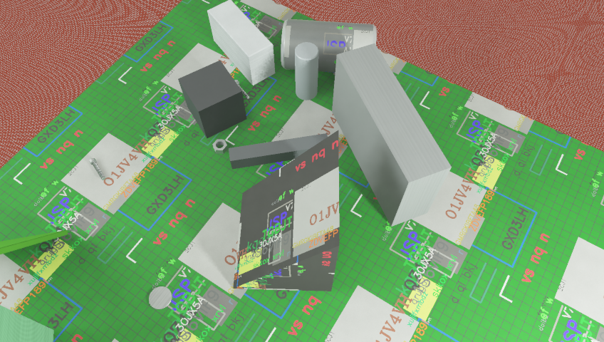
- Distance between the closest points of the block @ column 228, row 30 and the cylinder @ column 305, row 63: 3.9 centimetres
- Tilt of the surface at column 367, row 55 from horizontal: 0°
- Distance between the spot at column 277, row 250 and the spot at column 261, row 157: 14.7 centimetres
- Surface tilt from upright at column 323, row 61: 11°
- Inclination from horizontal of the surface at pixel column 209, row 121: 90°
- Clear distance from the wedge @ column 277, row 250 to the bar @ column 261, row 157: 3.5 centimetres
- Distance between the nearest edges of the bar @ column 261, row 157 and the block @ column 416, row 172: 2.5 centimetres
